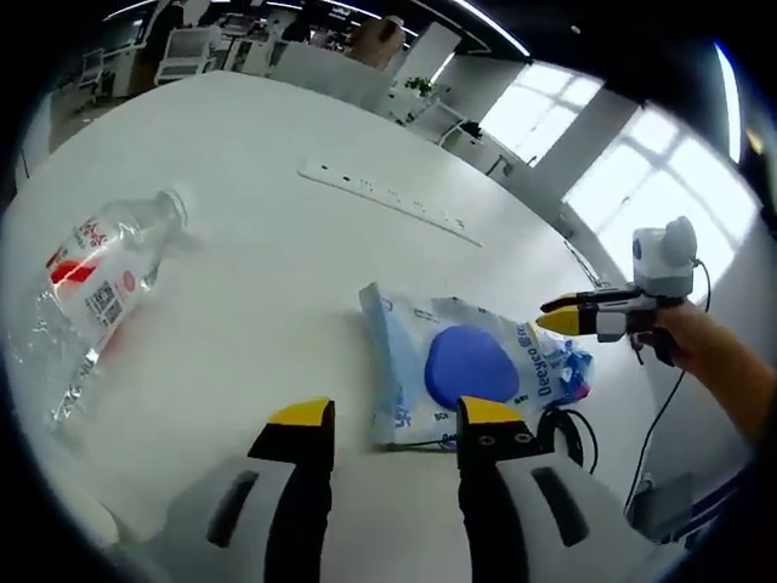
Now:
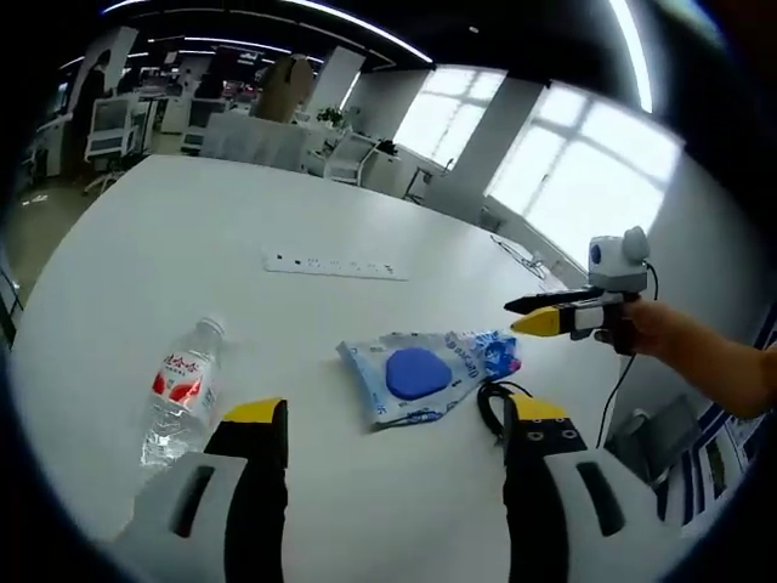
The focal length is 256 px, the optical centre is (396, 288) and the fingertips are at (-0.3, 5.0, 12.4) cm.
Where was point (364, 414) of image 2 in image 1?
[375, 418]
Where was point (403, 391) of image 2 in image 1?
[447, 394]
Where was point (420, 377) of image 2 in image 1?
[477, 377]
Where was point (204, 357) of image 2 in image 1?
[123, 230]
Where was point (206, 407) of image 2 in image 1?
[92, 309]
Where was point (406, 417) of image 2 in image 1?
[439, 440]
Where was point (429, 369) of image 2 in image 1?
[491, 368]
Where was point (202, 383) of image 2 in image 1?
[100, 267]
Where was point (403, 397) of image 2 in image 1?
[445, 404]
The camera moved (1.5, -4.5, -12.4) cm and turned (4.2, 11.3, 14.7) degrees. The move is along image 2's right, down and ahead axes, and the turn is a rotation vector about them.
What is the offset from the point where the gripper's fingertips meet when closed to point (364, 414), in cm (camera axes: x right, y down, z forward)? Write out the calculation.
Same point in image 1: (375, 418)
Lens distortion: too large to triangulate
Depth: about 25.7 cm
Right of the camera: about -3.5 cm
Down from the camera: about 13.9 cm
Offset = (right, down, depth) - fingertips = (-3.5, 13.9, 25.7) - (-0.3, 5.0, 12.4) = (-3.2, 8.9, 13.3) cm
Is that point where the fingertips would close? no
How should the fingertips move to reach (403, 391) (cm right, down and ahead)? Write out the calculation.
Same point in image 1: (447, 394)
Lens distortion: too large to triangulate
Depth: about 29.2 cm
Right of the camera: about 0.9 cm
Down from the camera: about 12.5 cm
Offset = (right, down, depth) - fingertips = (0.9, 12.5, 29.2) - (-0.3, 5.0, 12.4) = (1.2, 7.5, 16.8) cm
Is that point where the fingertips would close? no
